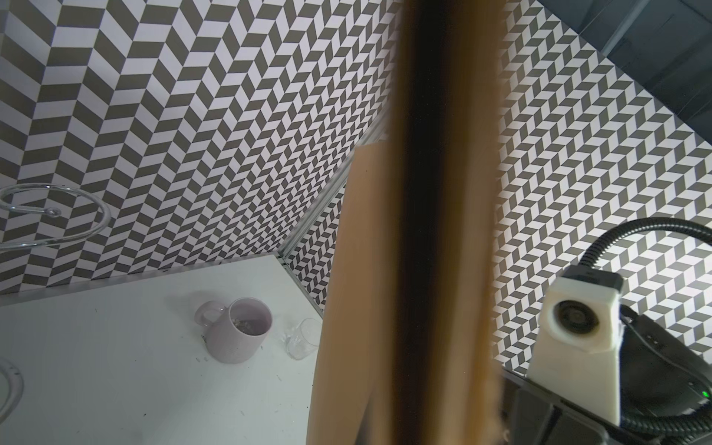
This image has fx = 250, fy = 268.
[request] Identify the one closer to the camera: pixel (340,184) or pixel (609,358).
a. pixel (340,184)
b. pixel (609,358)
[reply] b
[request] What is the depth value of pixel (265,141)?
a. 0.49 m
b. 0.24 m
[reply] a
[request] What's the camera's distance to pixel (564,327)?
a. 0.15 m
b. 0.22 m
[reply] a
